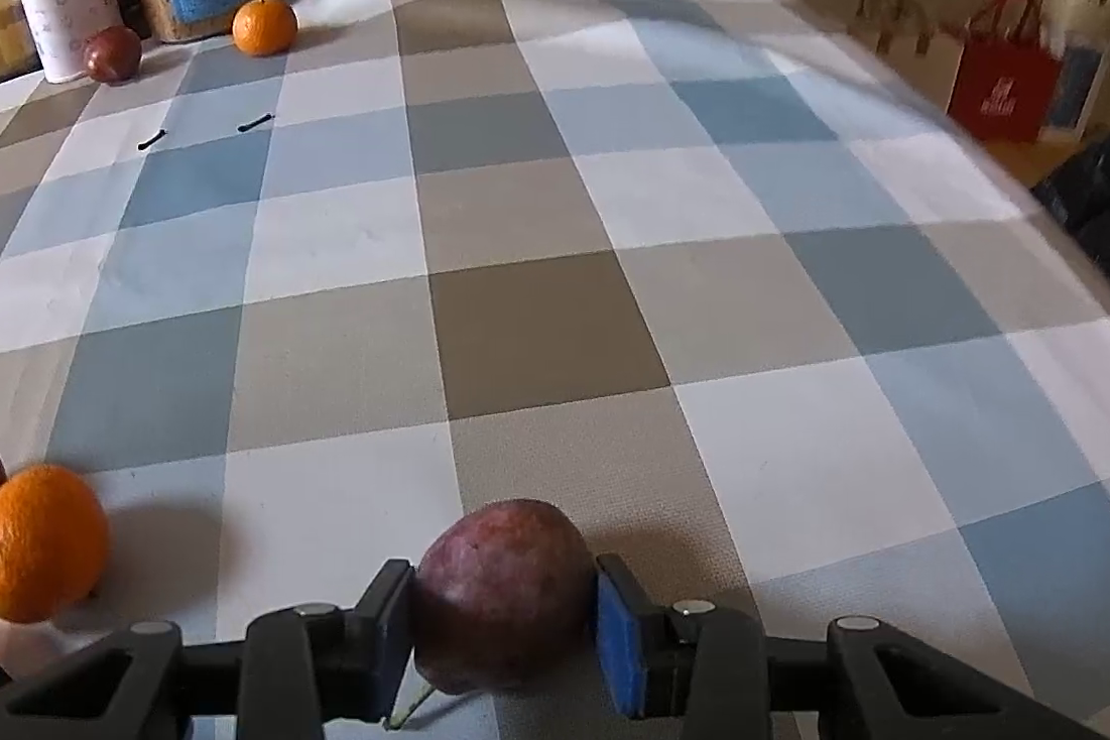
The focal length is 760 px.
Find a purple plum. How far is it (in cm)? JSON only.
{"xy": [504, 595], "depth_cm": 12.2}
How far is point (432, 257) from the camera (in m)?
0.251
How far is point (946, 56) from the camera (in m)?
1.531
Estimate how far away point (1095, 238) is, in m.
0.544
